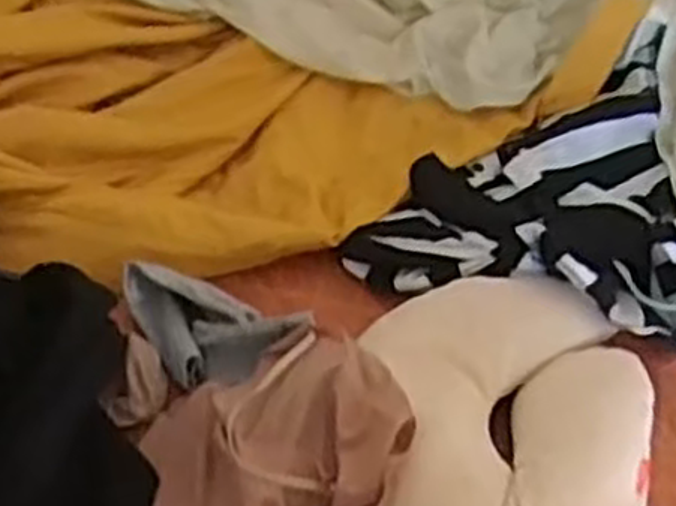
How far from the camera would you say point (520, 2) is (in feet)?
3.993

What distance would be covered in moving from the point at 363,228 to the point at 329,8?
0.271 m

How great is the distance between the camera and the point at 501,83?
116.5cm

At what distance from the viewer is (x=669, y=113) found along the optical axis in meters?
1.152

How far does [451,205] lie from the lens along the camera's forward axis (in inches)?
41.59

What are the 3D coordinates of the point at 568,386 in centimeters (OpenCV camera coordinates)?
(18.9, 11.0, 90.6)

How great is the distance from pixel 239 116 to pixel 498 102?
281 millimetres

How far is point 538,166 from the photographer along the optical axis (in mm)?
1098

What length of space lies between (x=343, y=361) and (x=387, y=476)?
0.100 m

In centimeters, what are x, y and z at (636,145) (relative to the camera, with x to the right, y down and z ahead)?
(30.6, -11.1, 113.2)

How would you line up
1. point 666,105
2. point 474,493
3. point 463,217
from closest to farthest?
point 474,493 → point 463,217 → point 666,105

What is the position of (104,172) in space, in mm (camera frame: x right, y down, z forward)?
(-228, -78, 1028)

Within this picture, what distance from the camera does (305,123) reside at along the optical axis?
1.110m

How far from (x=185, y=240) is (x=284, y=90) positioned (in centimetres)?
21.7

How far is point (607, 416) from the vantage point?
2.891ft

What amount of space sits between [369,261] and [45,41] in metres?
0.407

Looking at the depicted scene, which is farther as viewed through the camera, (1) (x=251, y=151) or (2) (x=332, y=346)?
(1) (x=251, y=151)

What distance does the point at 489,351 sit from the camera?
921mm

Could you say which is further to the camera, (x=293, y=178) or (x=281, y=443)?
(x=293, y=178)

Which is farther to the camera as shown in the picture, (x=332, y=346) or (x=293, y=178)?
(x=293, y=178)

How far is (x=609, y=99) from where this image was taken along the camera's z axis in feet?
3.801

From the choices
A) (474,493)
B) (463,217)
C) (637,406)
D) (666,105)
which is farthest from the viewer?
(666,105)

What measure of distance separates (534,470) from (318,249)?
0.967ft
